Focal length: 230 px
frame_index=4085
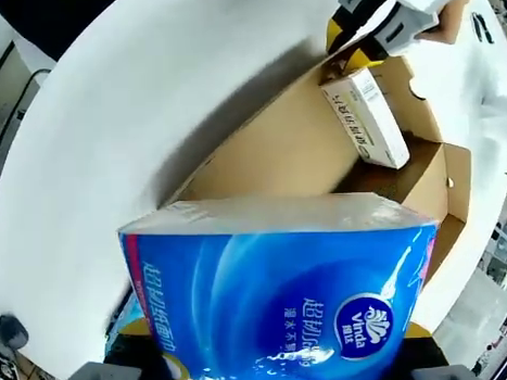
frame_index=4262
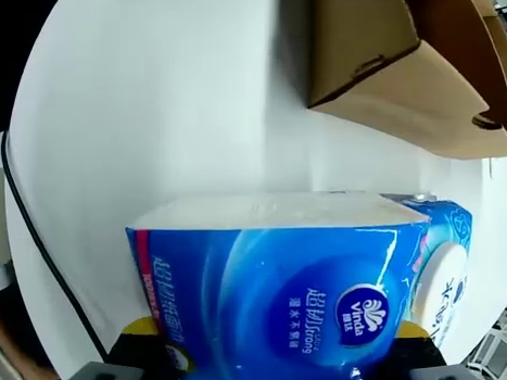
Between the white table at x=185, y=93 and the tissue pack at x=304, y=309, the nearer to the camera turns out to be the tissue pack.
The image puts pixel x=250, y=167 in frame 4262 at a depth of 13 cm.
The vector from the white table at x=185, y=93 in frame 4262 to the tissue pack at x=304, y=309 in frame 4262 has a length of 12 cm.
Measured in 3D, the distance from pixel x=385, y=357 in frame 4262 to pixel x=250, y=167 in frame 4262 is 12 cm.
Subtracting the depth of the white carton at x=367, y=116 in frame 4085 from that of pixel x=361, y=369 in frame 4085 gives -15 cm.
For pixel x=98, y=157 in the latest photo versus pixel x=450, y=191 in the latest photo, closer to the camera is pixel x=98, y=157 in the latest photo.
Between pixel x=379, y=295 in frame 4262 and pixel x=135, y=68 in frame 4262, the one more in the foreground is pixel x=379, y=295 in frame 4262.
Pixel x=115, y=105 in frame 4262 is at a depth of 11 cm.
